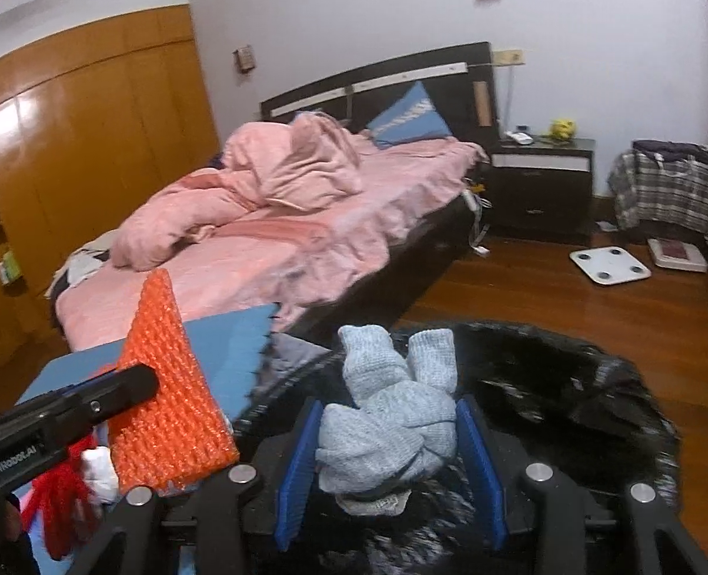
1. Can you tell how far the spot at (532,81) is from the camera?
1.511 metres
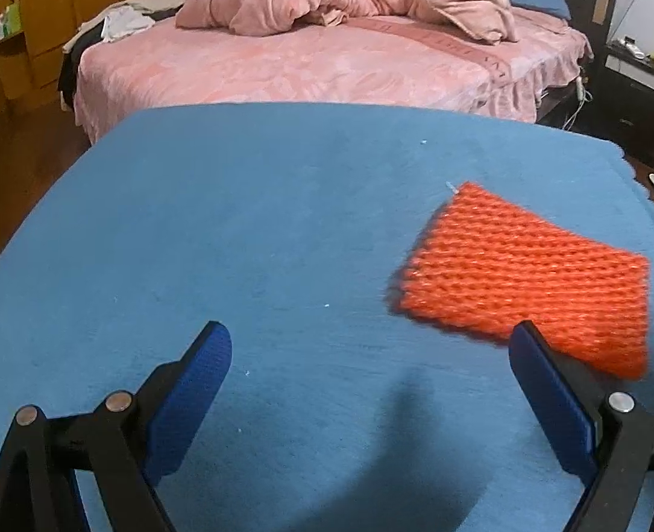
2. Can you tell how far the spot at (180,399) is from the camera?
0.085 metres
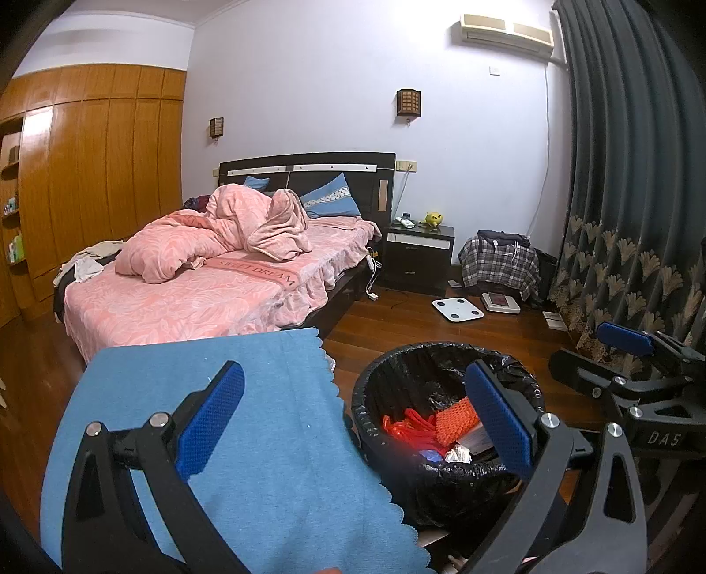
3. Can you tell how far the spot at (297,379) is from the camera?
0.468 metres
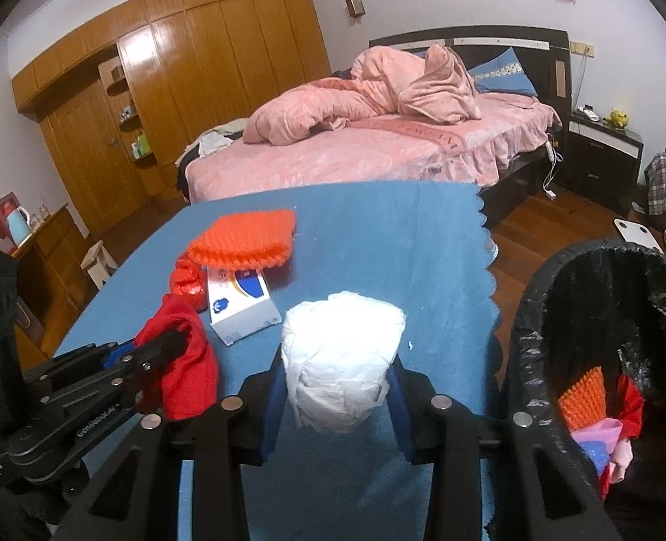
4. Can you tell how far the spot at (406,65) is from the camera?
0.923 metres
